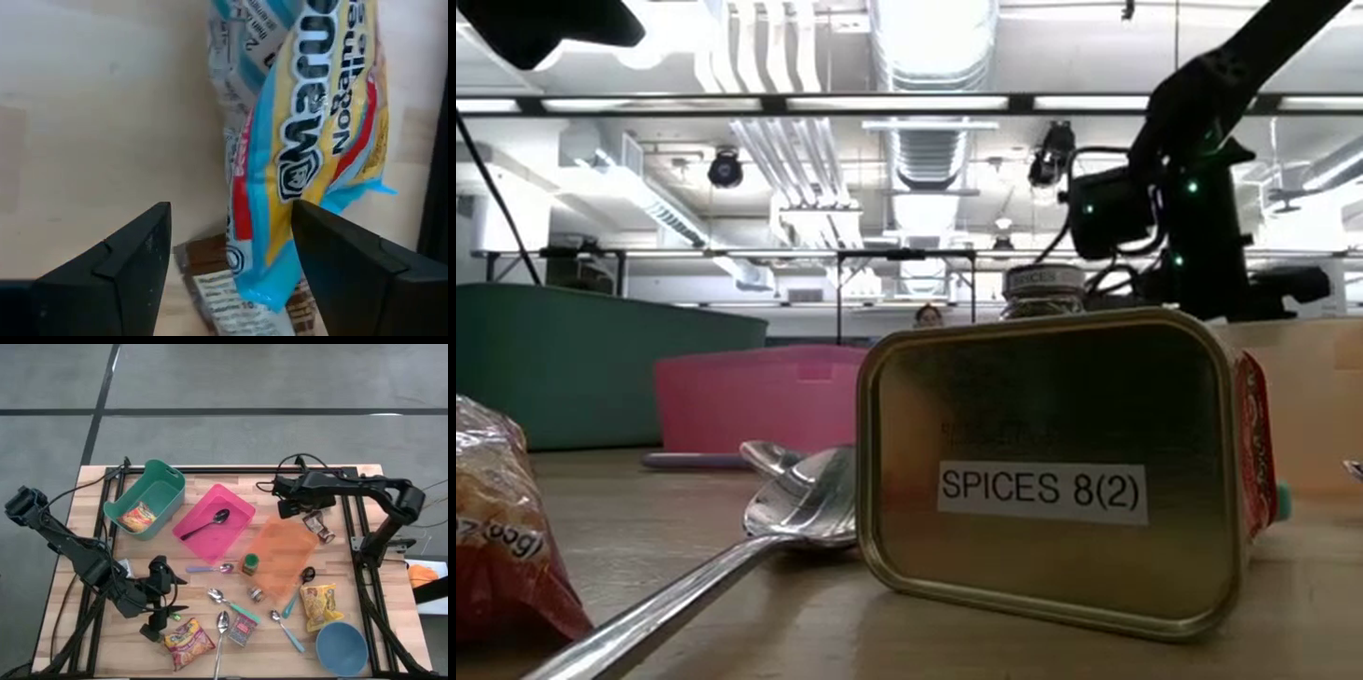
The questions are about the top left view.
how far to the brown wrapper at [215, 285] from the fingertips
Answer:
56 mm
